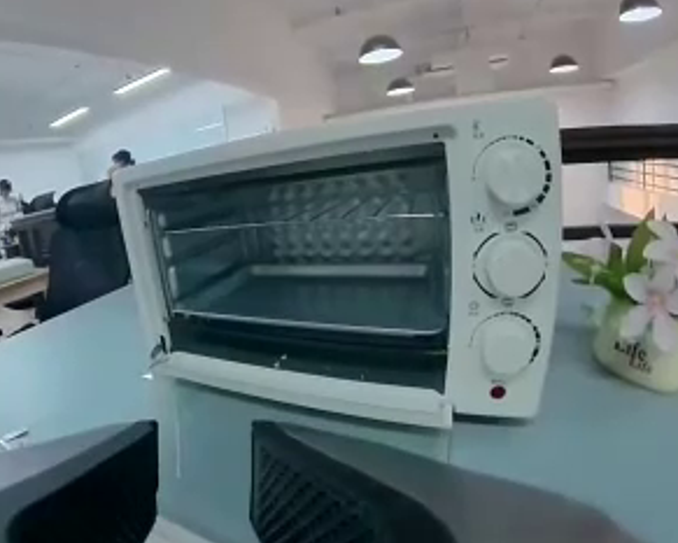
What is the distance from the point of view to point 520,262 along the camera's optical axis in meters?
0.260

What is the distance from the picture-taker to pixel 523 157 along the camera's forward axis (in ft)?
0.787

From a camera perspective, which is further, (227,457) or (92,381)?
(92,381)

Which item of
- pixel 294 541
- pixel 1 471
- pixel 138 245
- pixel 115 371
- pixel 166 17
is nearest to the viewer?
pixel 1 471

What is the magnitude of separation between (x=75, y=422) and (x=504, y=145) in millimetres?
478

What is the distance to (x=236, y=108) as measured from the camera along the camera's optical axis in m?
4.808

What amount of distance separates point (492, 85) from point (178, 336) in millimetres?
6289

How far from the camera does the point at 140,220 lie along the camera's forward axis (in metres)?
0.352

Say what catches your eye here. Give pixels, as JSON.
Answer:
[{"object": "oven", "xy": [348, 243]}]

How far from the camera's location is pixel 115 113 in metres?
4.500

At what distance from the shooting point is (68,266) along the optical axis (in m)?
1.065

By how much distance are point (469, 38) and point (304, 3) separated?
265.7 cm

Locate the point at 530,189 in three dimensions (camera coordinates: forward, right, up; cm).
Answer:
(24.4, 13.3, 5.3)

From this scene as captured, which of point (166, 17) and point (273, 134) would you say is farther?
point (166, 17)

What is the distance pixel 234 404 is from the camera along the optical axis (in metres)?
0.360

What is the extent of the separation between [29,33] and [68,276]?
5.938ft

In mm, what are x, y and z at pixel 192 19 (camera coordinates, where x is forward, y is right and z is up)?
(2836, -1292, 2573)

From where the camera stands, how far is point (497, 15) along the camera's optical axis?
453.1 cm
